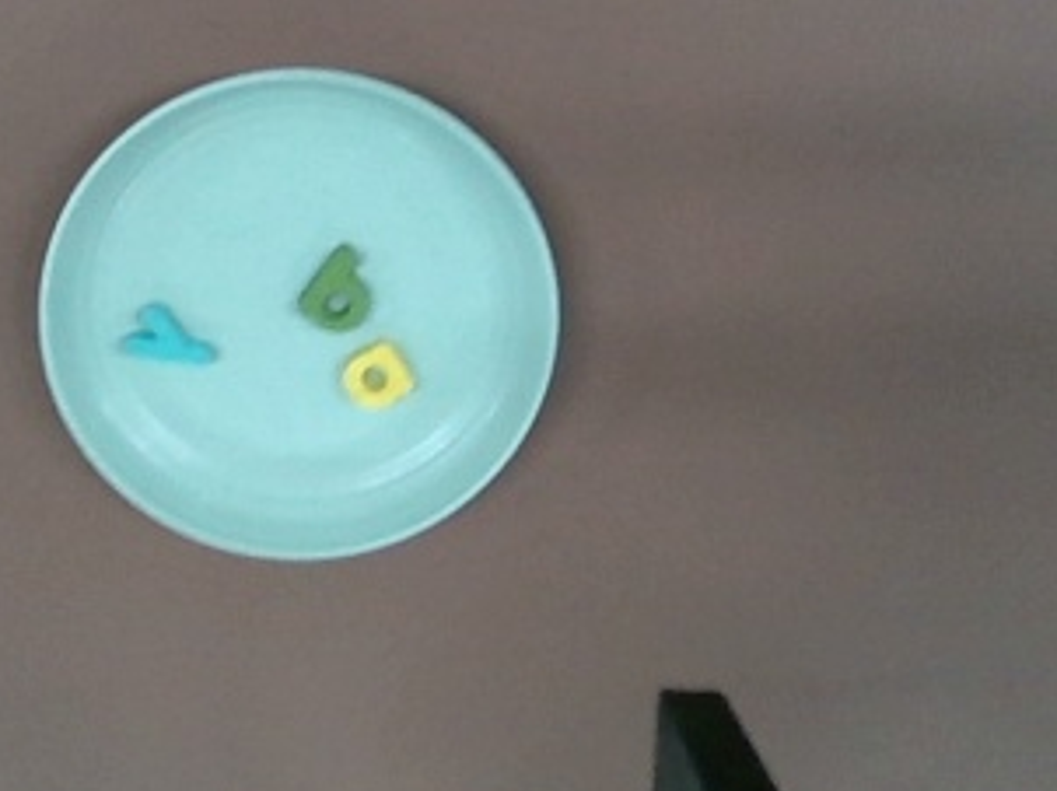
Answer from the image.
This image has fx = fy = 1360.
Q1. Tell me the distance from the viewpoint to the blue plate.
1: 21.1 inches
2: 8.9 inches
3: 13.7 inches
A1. 1: 21.1 inches

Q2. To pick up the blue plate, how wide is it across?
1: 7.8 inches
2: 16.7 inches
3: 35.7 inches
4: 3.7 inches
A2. 1: 7.8 inches

